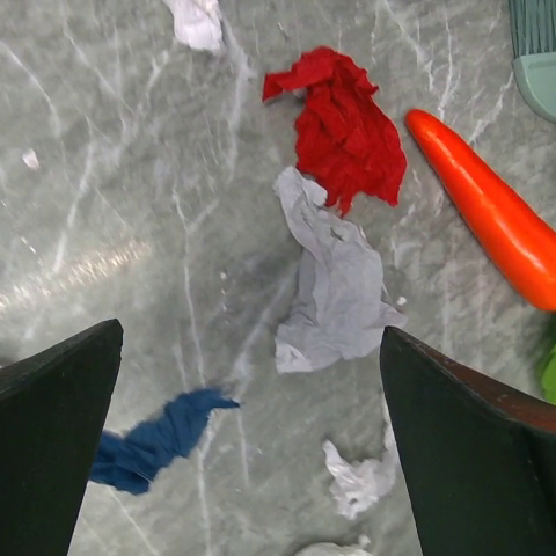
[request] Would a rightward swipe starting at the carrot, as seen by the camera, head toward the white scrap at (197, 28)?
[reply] No.
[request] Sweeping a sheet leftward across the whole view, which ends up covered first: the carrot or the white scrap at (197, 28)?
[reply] The carrot.
